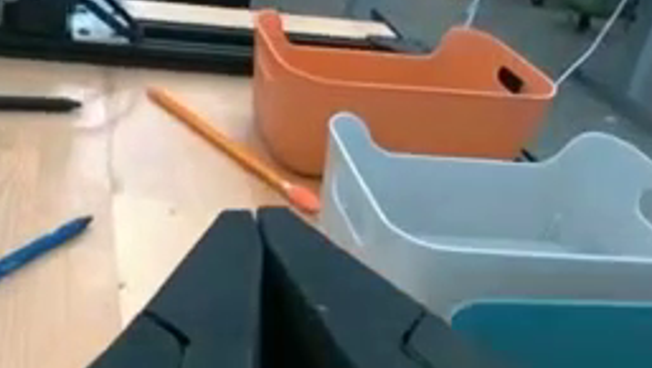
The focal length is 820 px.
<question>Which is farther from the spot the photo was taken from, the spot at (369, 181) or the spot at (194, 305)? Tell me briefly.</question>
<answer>My answer is the spot at (369, 181).</answer>
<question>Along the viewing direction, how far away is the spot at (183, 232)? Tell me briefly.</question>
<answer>Roughly 19.4 inches.</answer>
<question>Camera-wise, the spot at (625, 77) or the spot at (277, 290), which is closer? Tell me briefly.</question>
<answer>That would be the spot at (277, 290).</answer>
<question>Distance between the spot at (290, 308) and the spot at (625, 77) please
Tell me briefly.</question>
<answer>Around 140.5 inches, point to point.</answer>
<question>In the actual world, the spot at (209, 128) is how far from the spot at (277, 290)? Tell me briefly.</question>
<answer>20.7 inches or so.</answer>
